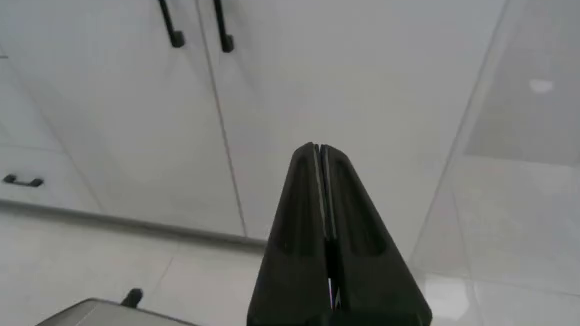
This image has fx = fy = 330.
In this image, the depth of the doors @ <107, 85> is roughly 575 mm.
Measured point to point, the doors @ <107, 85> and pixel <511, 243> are 1007 mm apart.
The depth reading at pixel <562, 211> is 916 mm.
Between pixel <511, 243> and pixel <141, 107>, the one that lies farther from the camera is pixel <511, 243>.
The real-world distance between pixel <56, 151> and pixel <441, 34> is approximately 799 mm.
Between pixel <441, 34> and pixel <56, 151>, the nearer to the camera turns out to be pixel <441, 34>.
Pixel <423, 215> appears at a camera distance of 647 mm.
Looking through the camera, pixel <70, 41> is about 529 mm away.
